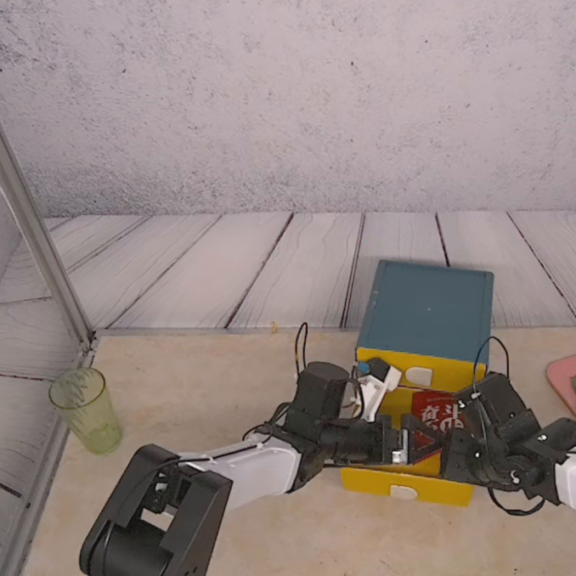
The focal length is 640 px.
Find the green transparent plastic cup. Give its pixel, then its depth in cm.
(100, 433), 103.6 cm
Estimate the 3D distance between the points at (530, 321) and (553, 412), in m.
0.23
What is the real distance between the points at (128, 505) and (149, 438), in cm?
55.3
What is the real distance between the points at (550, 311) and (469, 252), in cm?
22.4
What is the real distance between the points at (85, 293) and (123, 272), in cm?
9.6
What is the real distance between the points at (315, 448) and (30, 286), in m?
0.66
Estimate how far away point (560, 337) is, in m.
1.25
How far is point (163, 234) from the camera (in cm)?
111.1
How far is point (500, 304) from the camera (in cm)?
123.6
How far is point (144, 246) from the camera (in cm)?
112.9
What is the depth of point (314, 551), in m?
0.94
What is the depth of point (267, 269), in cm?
116.9
